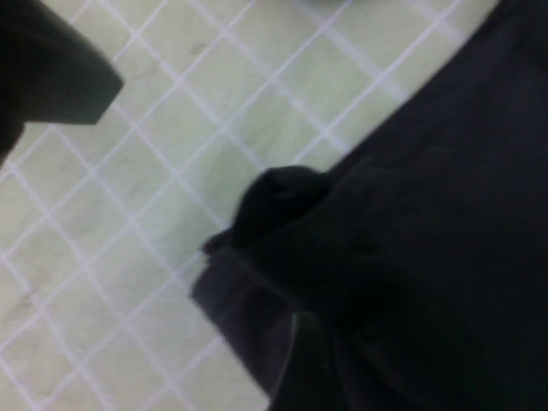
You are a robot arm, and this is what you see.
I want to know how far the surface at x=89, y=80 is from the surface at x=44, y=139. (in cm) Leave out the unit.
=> 19.9
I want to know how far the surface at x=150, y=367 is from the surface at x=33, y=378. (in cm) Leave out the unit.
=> 8.3
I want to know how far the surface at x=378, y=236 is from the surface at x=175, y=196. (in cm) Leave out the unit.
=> 12.1
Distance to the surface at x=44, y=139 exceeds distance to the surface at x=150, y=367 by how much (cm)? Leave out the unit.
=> 4.7
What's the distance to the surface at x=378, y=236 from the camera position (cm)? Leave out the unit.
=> 26.3
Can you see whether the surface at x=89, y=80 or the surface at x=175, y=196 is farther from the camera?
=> surface at x=175, y=196
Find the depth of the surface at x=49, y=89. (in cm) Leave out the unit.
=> 16.1
